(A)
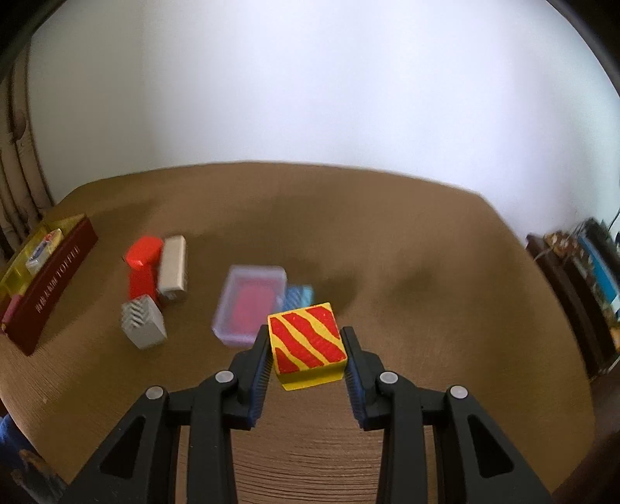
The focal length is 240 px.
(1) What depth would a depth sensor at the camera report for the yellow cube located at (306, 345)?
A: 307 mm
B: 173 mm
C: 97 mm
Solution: C: 97 mm
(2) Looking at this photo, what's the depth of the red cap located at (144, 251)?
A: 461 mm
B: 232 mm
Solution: B: 232 mm
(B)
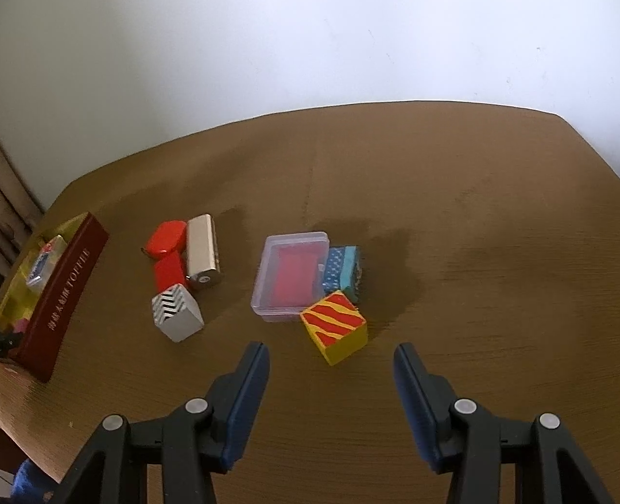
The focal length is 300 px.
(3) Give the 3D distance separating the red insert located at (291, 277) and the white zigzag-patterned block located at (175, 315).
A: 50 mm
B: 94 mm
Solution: B: 94 mm
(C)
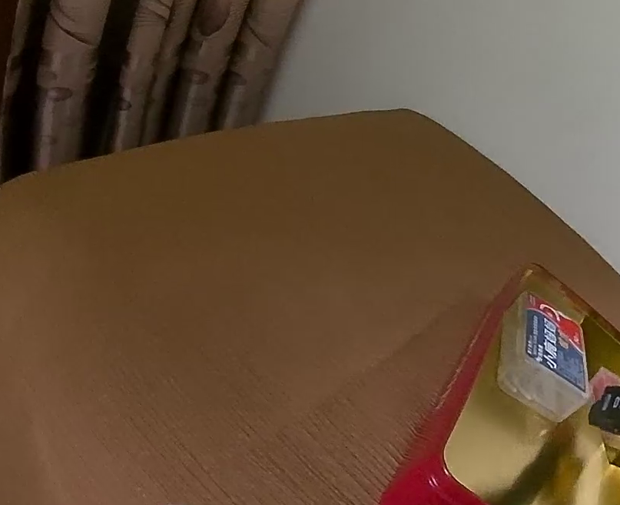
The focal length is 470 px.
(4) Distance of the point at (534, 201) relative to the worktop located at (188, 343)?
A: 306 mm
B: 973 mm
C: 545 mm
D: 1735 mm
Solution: C: 545 mm
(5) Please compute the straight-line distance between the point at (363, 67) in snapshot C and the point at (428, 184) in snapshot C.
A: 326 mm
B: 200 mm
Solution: A: 326 mm
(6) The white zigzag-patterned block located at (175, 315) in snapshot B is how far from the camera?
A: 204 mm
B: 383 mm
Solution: A: 204 mm
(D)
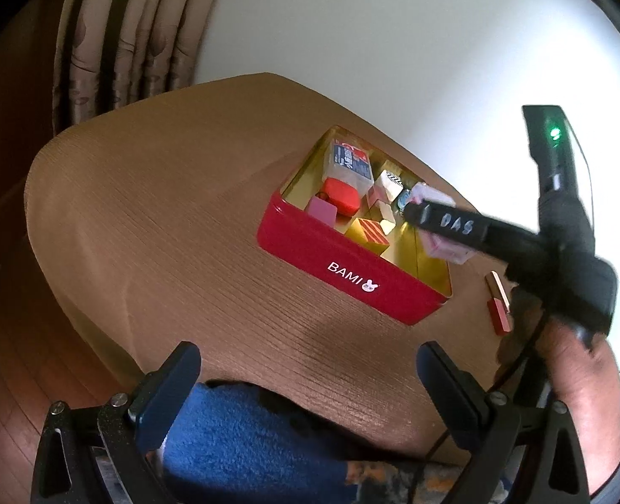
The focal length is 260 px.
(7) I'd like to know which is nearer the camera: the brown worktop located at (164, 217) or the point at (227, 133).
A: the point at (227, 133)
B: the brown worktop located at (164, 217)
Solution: B: the brown worktop located at (164, 217)
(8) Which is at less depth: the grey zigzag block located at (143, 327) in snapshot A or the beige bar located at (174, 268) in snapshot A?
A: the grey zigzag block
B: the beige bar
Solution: A: the grey zigzag block
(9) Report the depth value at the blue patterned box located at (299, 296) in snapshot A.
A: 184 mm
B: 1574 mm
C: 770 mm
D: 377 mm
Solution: A: 184 mm
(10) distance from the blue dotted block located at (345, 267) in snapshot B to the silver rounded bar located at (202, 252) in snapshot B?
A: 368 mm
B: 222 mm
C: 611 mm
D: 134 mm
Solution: D: 134 mm
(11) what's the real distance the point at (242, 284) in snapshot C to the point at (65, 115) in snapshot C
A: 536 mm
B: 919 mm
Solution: A: 536 mm
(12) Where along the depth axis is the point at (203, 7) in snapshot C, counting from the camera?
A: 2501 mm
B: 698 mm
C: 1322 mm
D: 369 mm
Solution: B: 698 mm
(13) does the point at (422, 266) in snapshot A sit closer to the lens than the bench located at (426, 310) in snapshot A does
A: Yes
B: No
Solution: B: No
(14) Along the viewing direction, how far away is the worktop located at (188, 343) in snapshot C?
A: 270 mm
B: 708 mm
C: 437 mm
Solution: A: 270 mm
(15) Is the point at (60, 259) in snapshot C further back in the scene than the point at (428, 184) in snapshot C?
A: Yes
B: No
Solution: B: No
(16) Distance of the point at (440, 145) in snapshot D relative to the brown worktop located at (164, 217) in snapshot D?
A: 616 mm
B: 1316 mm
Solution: A: 616 mm
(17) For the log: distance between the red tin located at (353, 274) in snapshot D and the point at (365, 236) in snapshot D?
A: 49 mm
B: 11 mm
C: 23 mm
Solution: A: 49 mm
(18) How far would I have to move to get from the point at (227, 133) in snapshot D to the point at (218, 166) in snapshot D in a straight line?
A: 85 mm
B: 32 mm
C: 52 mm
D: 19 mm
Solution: A: 85 mm
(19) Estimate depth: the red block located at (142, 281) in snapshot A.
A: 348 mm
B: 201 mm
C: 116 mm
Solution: B: 201 mm
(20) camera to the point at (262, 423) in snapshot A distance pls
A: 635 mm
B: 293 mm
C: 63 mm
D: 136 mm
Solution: D: 136 mm
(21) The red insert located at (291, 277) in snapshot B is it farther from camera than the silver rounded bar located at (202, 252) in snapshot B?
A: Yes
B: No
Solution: B: No
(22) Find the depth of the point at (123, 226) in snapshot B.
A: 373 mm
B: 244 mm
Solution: A: 373 mm
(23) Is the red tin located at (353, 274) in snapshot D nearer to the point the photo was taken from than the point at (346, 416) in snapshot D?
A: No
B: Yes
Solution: A: No
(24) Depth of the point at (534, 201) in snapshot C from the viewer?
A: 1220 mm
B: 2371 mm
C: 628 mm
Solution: C: 628 mm
